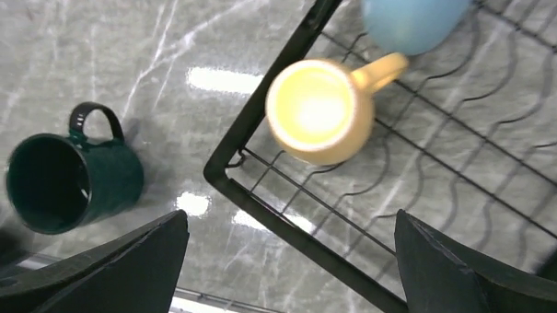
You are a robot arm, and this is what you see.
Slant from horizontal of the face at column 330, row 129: 13 degrees
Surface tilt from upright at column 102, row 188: 2 degrees
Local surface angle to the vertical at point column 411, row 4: 15 degrees
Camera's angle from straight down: 13 degrees
